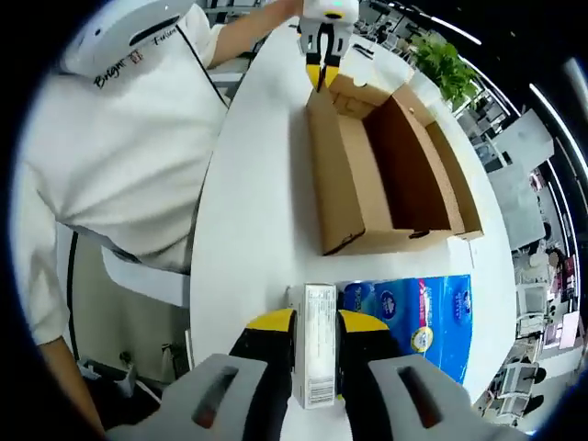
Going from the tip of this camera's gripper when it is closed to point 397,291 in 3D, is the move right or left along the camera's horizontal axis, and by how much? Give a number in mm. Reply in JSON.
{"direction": "right", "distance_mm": 55}

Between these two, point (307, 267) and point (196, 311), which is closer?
point (196, 311)

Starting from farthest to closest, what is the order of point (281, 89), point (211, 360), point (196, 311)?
point (281, 89)
point (196, 311)
point (211, 360)

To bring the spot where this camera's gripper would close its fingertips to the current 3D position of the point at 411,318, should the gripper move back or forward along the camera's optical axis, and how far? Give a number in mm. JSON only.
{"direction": "back", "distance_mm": 19}

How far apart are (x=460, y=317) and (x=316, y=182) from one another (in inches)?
9.39

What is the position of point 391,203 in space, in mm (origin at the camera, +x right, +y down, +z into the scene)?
(138, -34, 304)

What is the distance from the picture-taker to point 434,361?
9.3 centimetres

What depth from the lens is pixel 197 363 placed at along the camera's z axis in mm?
139

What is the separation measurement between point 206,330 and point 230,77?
1.909 feet

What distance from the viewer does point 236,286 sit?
0.616 feet

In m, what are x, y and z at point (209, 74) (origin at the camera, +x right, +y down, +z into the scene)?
(-0.289, -0.431, 0.379)

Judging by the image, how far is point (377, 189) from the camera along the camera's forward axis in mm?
304

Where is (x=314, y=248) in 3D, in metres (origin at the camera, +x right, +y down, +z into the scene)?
(0.006, 0.030, 0.233)

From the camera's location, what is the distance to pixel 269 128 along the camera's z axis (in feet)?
0.913

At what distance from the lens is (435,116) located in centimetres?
65.4

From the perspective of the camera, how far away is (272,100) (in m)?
0.306

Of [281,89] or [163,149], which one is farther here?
[281,89]

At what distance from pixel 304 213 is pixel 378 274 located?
5.20 inches

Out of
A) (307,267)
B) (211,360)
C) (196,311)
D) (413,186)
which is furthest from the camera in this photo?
(413,186)

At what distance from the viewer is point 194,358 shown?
0.140 metres

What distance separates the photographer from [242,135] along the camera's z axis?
0.257m

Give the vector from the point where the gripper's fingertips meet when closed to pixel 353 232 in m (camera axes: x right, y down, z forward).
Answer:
(0.028, -0.047, 0.042)

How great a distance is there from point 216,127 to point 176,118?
0.077 m

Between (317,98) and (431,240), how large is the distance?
273mm

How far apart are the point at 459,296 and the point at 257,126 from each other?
33.9cm

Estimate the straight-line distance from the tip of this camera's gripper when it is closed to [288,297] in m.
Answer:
0.079

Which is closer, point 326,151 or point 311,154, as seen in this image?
point 326,151
